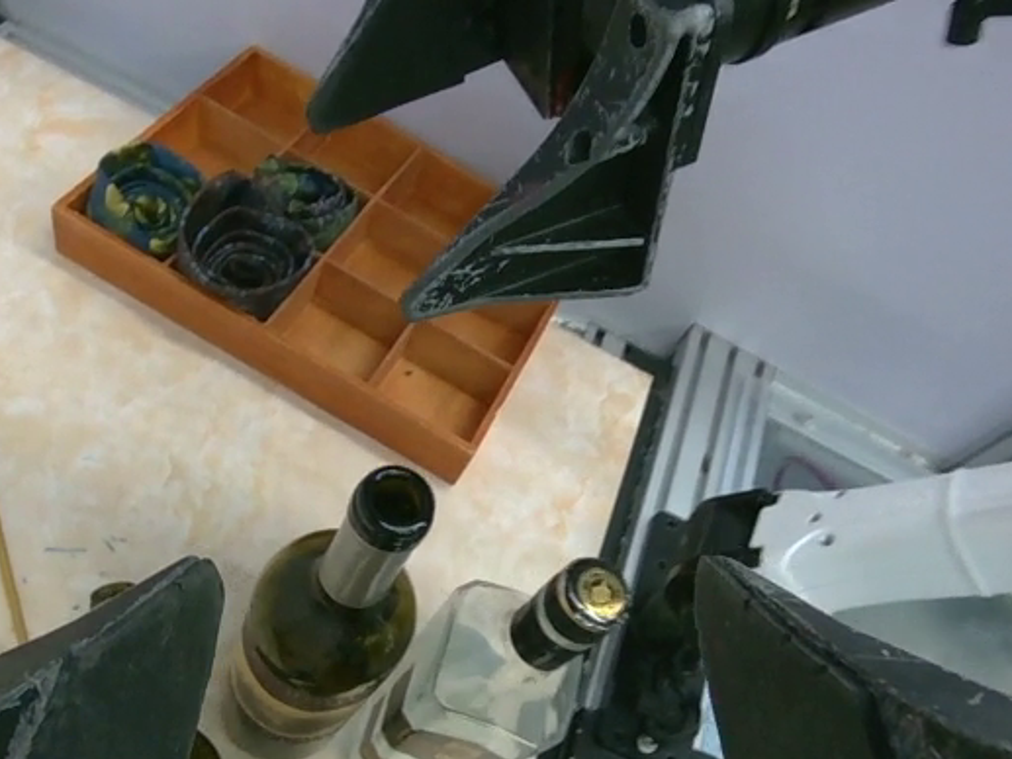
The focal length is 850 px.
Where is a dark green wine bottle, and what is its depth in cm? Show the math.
Pixel: (333, 601)
Edge pixels: (255, 589), (409, 635)
Apparent span = √((409 − 255)² + (635 − 589)²) = 161 px
Actual span ≈ 6.9 cm
Distance from the camera = focal length × actual span ÷ apparent span = 850 × 6.9 ÷ 161 = 36.4 cm
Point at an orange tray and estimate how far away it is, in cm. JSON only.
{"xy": [414, 380], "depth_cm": 67.2}
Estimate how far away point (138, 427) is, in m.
0.585
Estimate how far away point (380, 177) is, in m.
0.745
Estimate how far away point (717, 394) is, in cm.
76.9
